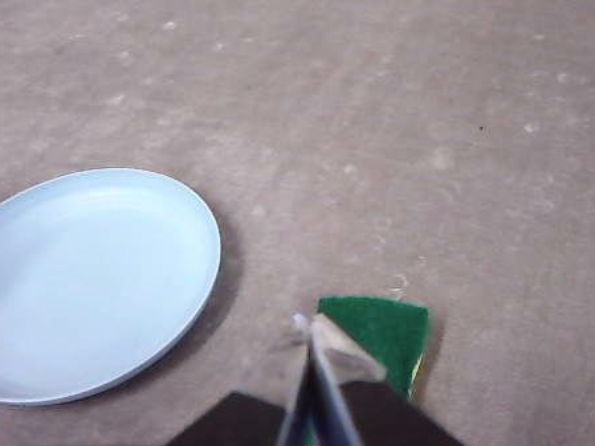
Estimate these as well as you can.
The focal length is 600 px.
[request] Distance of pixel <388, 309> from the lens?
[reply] about 35.4 cm
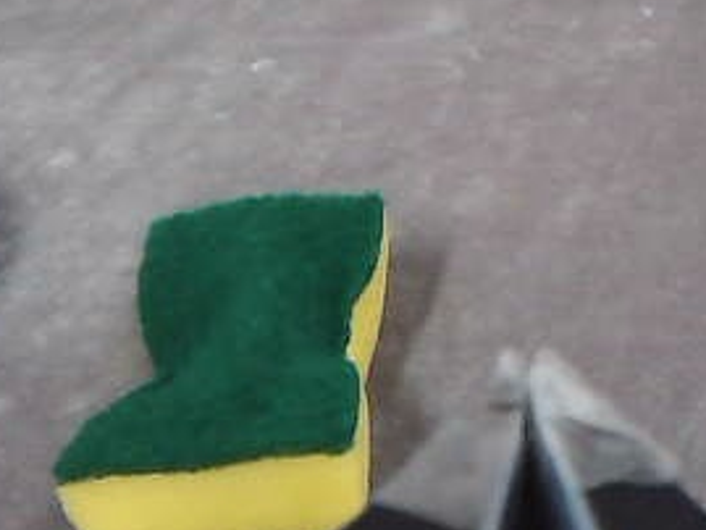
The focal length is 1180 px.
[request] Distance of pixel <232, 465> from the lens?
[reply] about 26.5 cm
